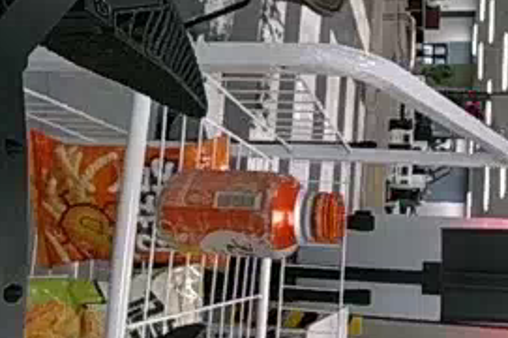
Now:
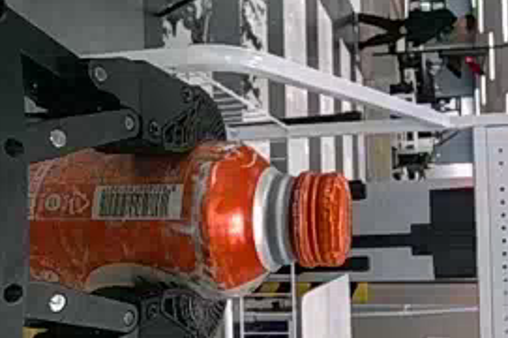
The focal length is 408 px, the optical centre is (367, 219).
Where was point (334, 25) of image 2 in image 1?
hidden
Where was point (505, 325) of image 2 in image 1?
out of view
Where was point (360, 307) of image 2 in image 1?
out of view
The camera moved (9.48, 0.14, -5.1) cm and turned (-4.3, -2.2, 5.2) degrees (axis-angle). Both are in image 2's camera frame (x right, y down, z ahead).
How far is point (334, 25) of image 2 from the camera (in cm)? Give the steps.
Match in image 1: hidden, so can't triangulate
Depth ≈ 463.6 cm
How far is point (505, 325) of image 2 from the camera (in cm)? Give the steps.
Match in image 1: out of view, so can't triangulate
Depth ≈ 50.5 cm
